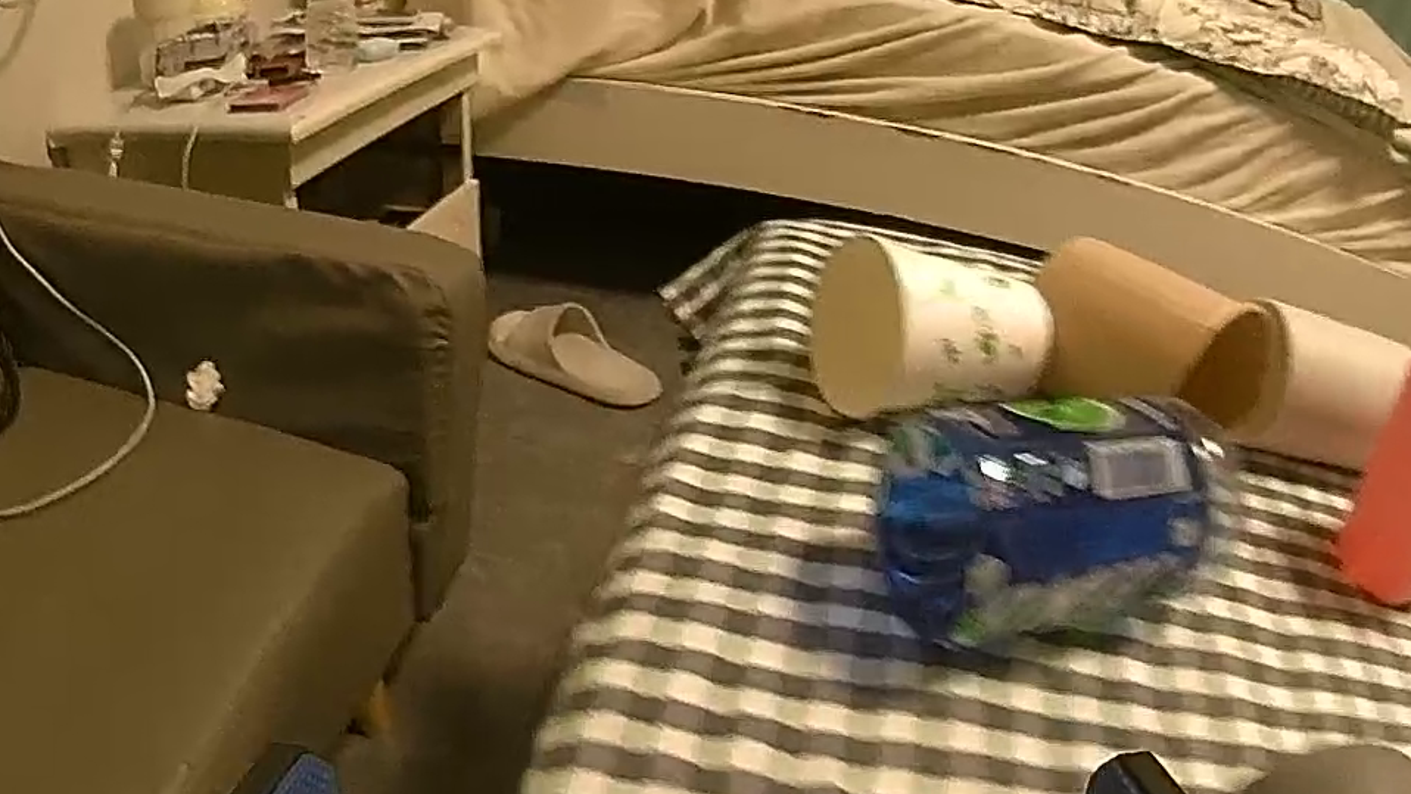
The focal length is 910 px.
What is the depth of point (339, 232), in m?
0.627
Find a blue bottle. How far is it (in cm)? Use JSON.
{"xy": [1017, 517], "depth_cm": 23.2}
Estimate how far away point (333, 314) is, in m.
0.612
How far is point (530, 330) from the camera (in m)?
1.297
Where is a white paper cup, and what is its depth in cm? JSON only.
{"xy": [909, 332], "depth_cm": 31.5}
